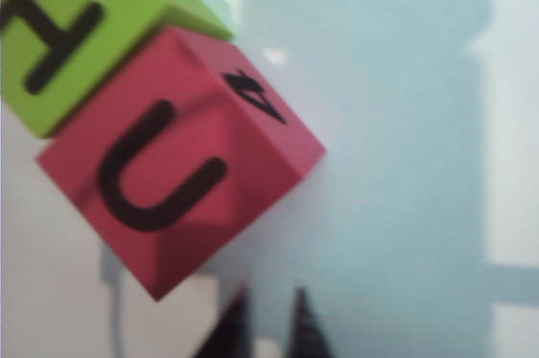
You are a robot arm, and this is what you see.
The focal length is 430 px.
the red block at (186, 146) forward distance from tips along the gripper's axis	2.5 centimetres
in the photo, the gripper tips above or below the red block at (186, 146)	below
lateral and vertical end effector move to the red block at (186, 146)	left by 2.2 centimetres, up by 2.2 centimetres
